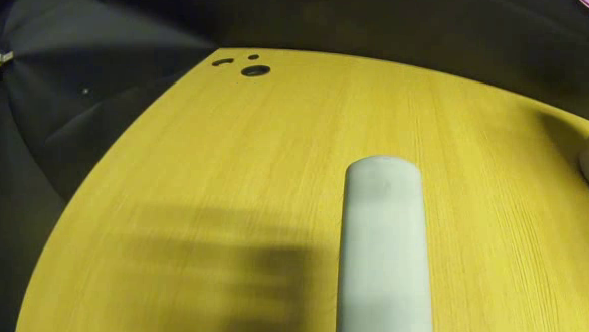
Is pixel (275, 211) less than 20 centimeters from the camera?
A: Yes
B: No

B: No

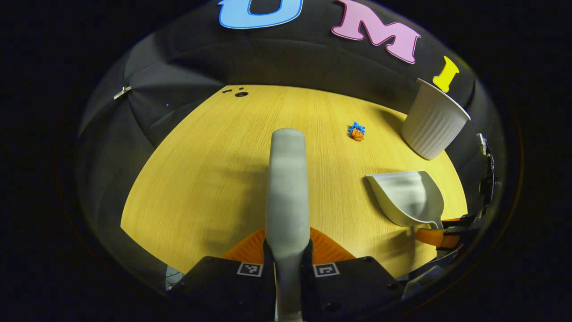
Is pixel (172, 118) less than 28 centimeters from the camera?
A: No
B: Yes

A: No

